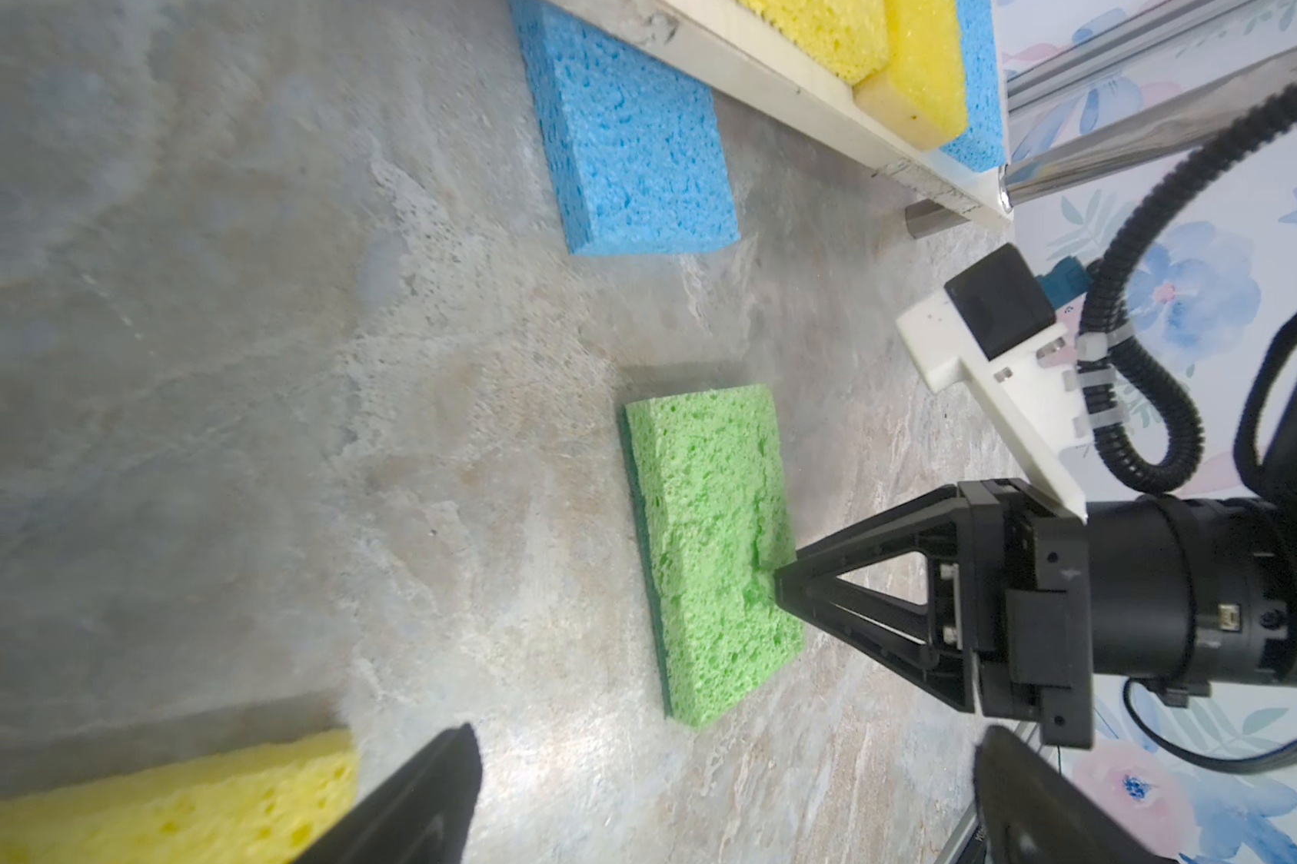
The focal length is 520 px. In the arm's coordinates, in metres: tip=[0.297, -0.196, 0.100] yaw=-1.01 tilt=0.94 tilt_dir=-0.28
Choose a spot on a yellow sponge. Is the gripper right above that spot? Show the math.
Yellow sponge: pixel (181, 835)
Going straight down, the gripper lands at: (502, 662)
Gap right in the picture: about -0.067 m
Gap up in the picture: about -0.015 m
Picture right, in the arm's axes = (cos(yaw), sin(yaw)) = (cos(-1.01), sin(-1.01)) = (0.532, -0.847)
Picture up, in the arm's axes = (-sin(yaw), cos(yaw)) = (0.847, 0.532)
Move = gap right * picture right + gap up * picture up = -0.067 * (0.532, -0.847) + (-0.015) * (0.847, 0.532) = (-0.048, 0.049) m
Goal = tip + move = (0.297, -0.196) + (-0.048, 0.049) = (0.249, -0.147) m
Length of the move = sqrt((-0.048)^2 + 0.049^2) = 0.069 m
Lined up (within 0.02 m)? 0.069 >= 0.02, so no
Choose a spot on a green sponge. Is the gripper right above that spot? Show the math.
Green sponge: pixel (703, 438)
Going straight down, the gripper lands at: (502, 662)
Gap right in the picture: about 0.064 m
Gap up in the picture: about 0.068 m
Picture right, in the arm's axes = (cos(yaw), sin(yaw)) = (cos(-1.01), sin(-1.01)) = (0.532, -0.847)
Picture up, in the arm's axes = (-sin(yaw), cos(yaw)) = (0.847, 0.532)
Move = gap right * picture right + gap up * picture up = 0.064 * (0.532, -0.847) + 0.068 * (0.847, 0.532) = (0.092, -0.018) m
Goal = tip + move = (0.297, -0.196) + (0.092, -0.018) = (0.389, -0.214) m
Length of the move = sqrt(0.092^2 + (-0.018)^2) = 0.094 m
Lined up (within 0.02 m)? 0.094 >= 0.02, so no
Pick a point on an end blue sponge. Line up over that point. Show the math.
End blue sponge: pixel (626, 117)
Going straight down, the gripper lands at: (502, 662)
Gap right in the picture: about 0.027 m
Gap up in the picture: about 0.171 m
Picture right, in the arm's axes = (cos(yaw), sin(yaw)) = (cos(-1.01), sin(-1.01)) = (0.532, -0.847)
Picture up, in the arm's axes = (-sin(yaw), cos(yaw)) = (0.847, 0.532)
Move = gap right * picture right + gap up * picture up = 0.027 * (0.532, -0.847) + 0.171 * (0.847, 0.532) = (0.159, 0.068) m
Goal = tip + move = (0.297, -0.196) + (0.159, 0.068) = (0.456, -0.128) m
Length of the move = sqrt(0.159^2 + 0.068^2) = 0.173 m
Lined up already (within 0.02 m)? 0.173 >= 0.02, so no
